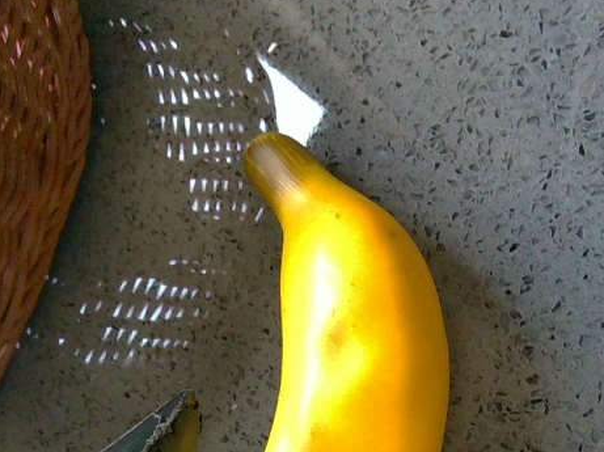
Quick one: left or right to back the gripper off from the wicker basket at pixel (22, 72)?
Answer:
right
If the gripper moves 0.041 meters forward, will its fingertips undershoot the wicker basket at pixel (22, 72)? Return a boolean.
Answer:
true
